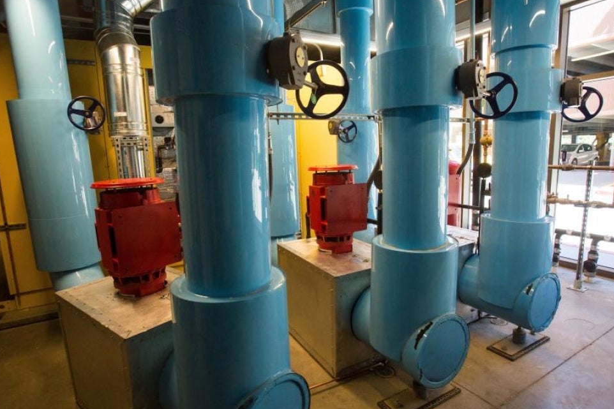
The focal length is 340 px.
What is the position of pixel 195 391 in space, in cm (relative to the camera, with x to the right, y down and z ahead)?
(-31, 52, 96)

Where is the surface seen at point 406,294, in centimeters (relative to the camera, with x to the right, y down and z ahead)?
(43, 38, 144)

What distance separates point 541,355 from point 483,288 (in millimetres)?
649

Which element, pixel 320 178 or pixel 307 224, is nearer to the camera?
pixel 320 178

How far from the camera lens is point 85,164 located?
2.59m

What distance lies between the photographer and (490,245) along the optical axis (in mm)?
2050

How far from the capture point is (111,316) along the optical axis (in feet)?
4.95

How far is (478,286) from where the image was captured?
216 cm

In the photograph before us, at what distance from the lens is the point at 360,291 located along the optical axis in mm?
2051

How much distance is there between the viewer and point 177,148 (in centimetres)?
94

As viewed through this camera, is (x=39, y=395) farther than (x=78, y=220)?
No

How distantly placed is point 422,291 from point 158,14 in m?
1.32

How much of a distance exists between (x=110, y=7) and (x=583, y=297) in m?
4.55

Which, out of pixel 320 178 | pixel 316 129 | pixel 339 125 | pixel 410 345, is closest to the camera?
pixel 410 345

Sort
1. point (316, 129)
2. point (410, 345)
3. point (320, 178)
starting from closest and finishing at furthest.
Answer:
point (410, 345), point (320, 178), point (316, 129)

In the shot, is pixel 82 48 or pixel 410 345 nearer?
pixel 410 345

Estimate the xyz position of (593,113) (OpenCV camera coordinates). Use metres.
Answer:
(1.69, -0.54, 2.00)

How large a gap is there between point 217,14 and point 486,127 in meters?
2.67

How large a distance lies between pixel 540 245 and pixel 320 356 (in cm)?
147

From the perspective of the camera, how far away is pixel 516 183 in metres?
1.94

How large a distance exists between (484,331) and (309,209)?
5.28ft

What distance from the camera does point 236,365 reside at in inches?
36.3

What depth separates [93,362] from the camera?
62.5 inches
